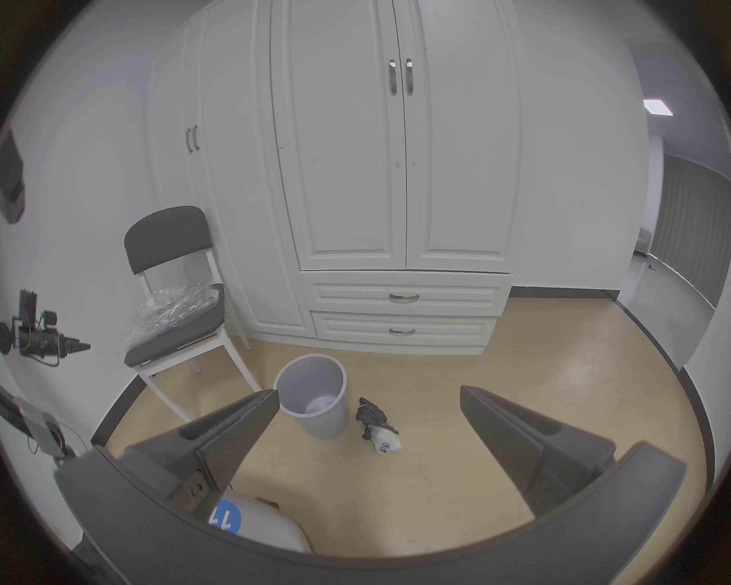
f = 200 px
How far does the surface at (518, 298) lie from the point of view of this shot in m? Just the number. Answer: 1.206
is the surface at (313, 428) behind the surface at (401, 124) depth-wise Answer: Yes
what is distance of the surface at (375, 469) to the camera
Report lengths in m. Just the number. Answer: 0.497
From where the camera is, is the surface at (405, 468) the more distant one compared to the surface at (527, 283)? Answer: No
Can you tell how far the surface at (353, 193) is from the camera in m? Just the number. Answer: 0.568
